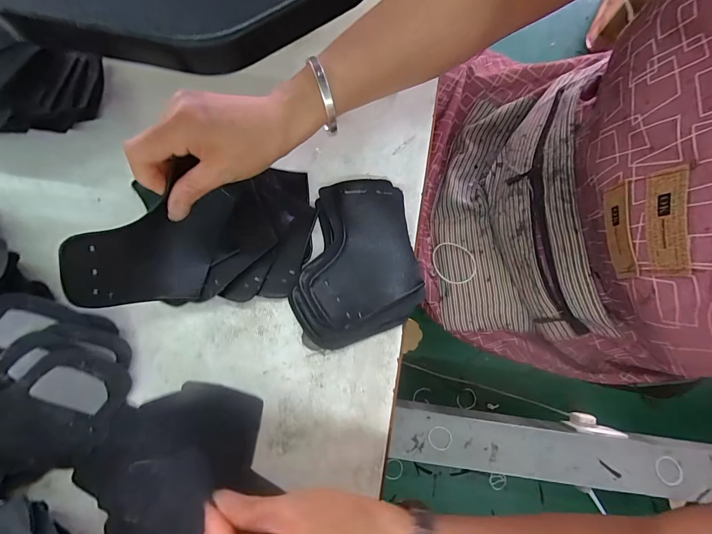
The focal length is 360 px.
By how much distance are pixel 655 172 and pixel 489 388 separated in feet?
3.031

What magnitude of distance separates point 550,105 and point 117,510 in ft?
1.765

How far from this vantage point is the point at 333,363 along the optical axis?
30.7 cm

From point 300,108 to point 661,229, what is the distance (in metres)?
0.237

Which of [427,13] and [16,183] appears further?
[16,183]

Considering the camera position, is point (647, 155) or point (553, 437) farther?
point (553, 437)

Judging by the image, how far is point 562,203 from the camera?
323 millimetres

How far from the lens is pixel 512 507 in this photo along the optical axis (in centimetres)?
96.1

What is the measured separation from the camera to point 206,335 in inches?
12.15

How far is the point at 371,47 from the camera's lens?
0.845 feet

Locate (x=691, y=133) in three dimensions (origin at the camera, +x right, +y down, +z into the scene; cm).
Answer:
(17.8, -7.1, 18.9)

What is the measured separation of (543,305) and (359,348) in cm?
19.6

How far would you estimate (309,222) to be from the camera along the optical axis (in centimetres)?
31.9

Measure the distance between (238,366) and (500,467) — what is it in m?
0.691

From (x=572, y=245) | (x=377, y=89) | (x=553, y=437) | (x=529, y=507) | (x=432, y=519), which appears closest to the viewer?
(x=432, y=519)

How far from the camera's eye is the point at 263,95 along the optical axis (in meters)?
0.243

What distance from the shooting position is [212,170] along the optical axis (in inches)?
9.80

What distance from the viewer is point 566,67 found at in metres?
0.431

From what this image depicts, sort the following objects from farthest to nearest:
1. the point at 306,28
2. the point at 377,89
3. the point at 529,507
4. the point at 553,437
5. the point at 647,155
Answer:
the point at 529,507 > the point at 553,437 > the point at 377,89 > the point at 647,155 > the point at 306,28

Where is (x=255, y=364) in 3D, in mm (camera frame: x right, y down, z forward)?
(-85, 83, 304)

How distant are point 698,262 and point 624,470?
0.818m

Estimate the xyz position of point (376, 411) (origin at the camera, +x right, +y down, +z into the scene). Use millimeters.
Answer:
(17, 121, 299)

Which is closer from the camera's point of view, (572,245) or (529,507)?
(572,245)
